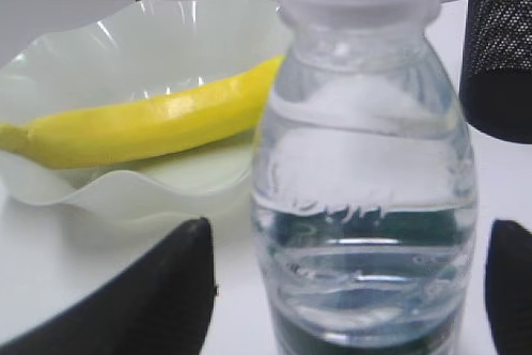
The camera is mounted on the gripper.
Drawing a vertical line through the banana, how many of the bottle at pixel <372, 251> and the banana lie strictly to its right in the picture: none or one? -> one
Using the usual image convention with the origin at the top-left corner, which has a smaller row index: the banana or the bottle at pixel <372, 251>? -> the banana
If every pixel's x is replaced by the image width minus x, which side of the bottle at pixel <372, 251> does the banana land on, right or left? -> right
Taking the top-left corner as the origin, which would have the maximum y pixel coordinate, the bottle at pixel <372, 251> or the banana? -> the bottle
